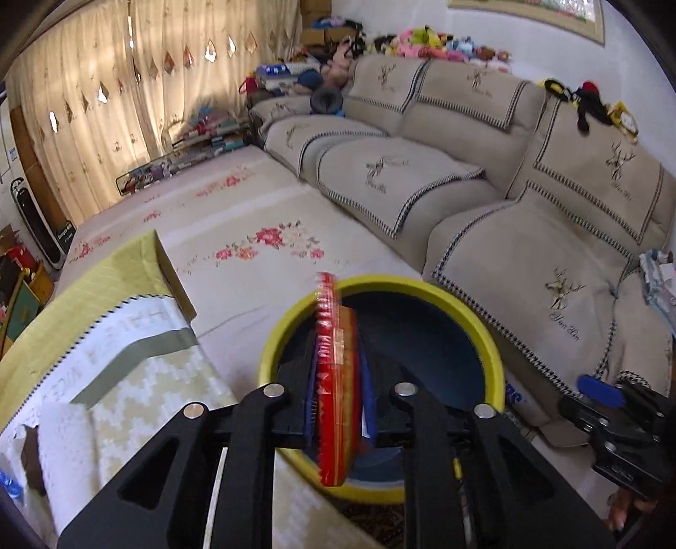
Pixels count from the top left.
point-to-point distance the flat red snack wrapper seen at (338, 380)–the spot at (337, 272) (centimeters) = 87.2
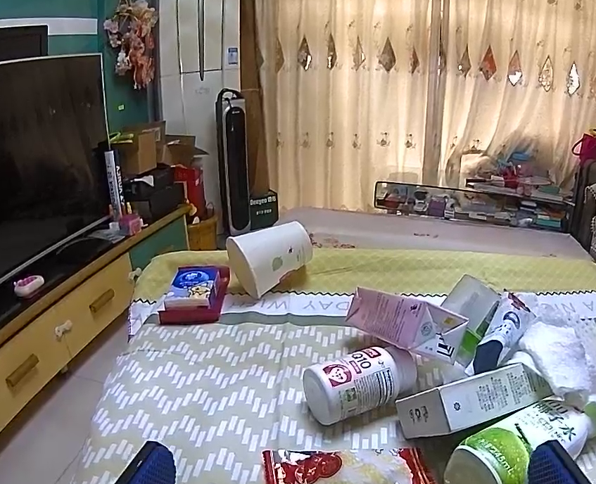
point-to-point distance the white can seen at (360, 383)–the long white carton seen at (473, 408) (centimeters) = 9.1
